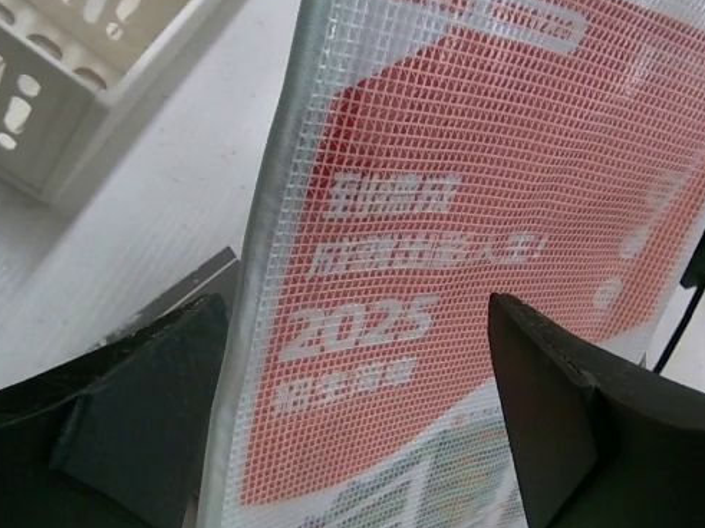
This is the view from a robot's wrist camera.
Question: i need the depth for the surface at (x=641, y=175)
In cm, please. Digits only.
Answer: 21.0

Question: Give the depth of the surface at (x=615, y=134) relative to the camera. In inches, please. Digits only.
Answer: 7.4

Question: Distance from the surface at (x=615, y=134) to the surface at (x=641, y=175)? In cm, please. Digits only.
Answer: 3.1

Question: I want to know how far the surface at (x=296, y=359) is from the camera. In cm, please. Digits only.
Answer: 17.1

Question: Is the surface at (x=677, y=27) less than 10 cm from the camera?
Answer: no

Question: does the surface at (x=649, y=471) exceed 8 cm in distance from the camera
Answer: no

